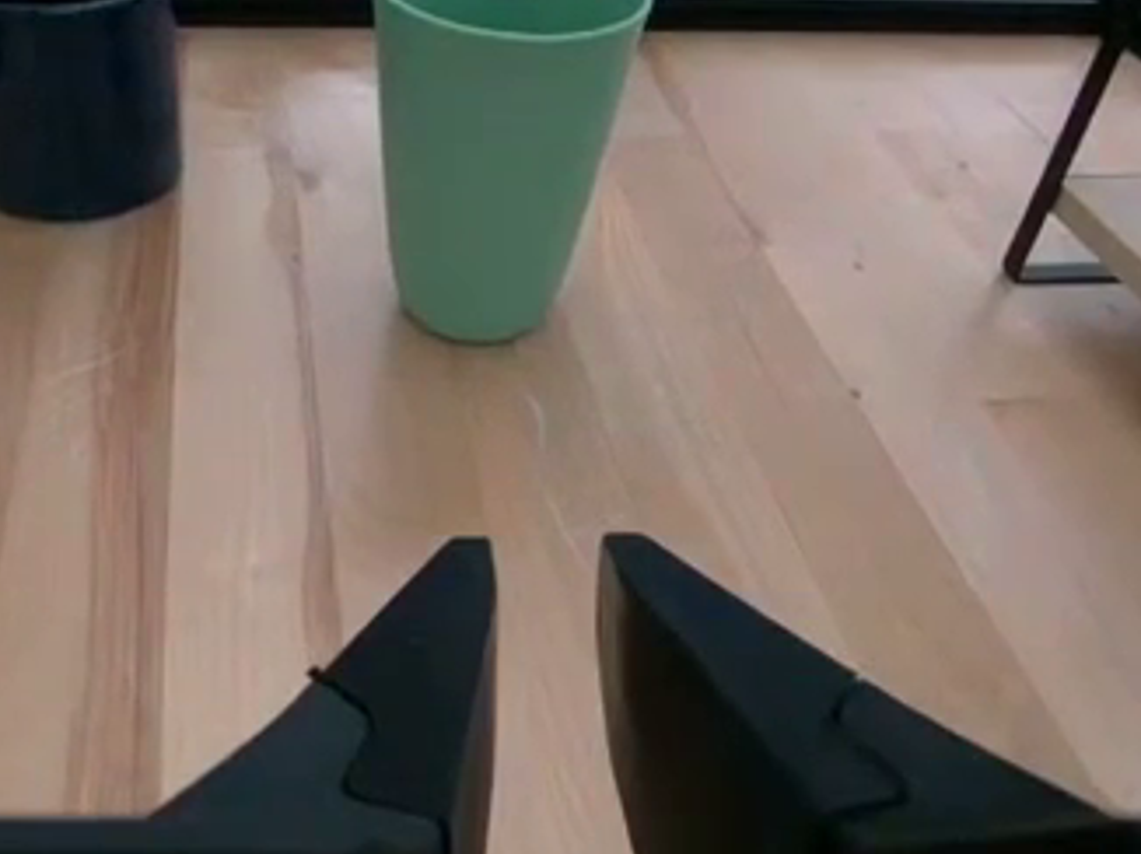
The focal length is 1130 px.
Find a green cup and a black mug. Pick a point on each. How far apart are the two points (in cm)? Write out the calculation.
Green cup: pixel (470, 194), depth ≈ 35.4 cm
Black mug: pixel (57, 43), depth ≈ 39.1 cm
Offset in the image plane ≈ 15.4 cm
Depth offset = 39.1 − 35.4 = 3.7 cm
Straight-line distance = √(offset in the image plane² + depth offset²) = √(15.4² + 3.7²) = 15.8 cm
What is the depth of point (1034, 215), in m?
0.444
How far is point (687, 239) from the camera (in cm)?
46.6
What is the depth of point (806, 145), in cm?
53.4
